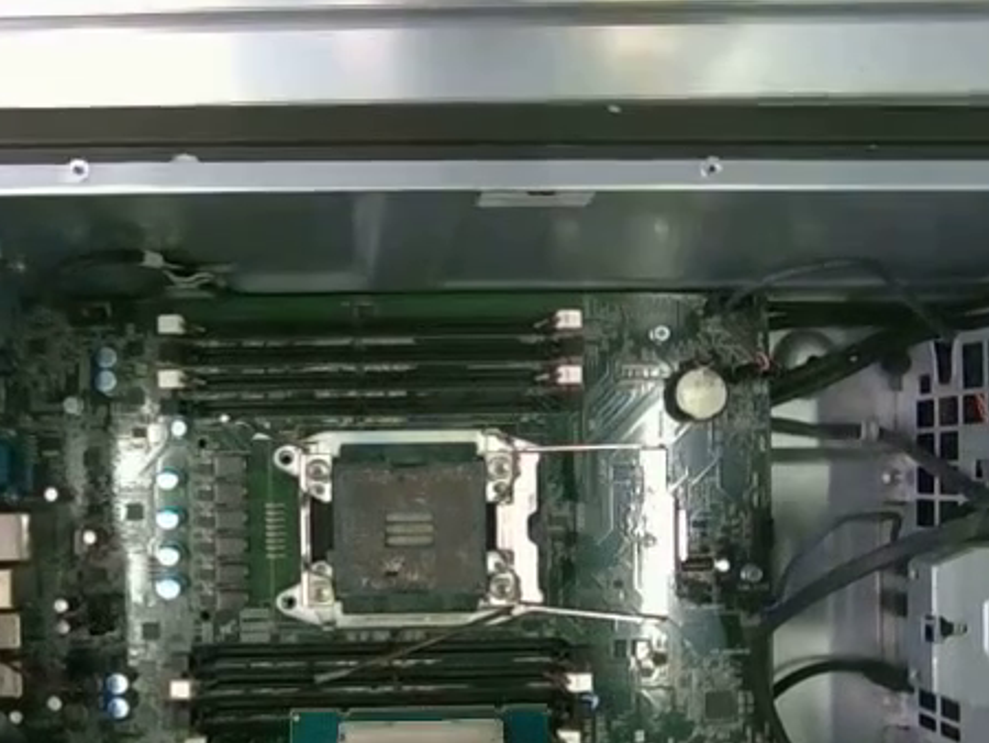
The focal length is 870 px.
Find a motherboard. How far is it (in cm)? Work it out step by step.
Position in the image: (291, 500)
Endpoints: (13, 584), (765, 595)
Apparent size = sqrt((765 - 13)^2 + (595 - 584)^2) = 752 px
True size: about 28.8 cm
Depth = focal length * true size / apparent size = 870 * 28.8 / 752 = 33.3 cm
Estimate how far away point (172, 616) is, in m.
0.338
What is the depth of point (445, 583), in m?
0.338
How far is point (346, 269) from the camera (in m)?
0.301
